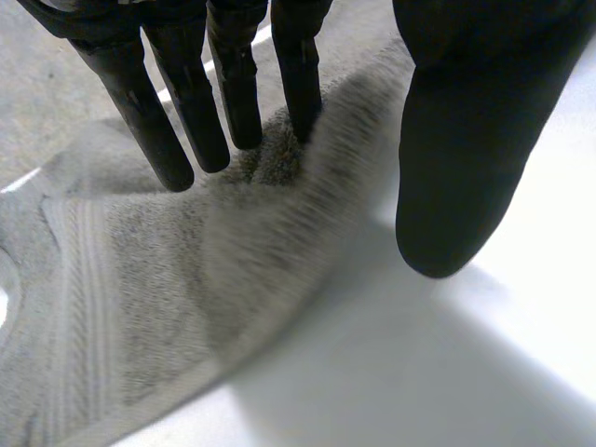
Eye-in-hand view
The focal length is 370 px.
1. Estimate how far from the lens the spot at (26, 37) is.
0.536 metres
2. Estimate how far from the lens the spot at (14, 149) is.
0.579 metres
3. Estimate how far from the lens the spot at (23, 62) is.
0.546 metres
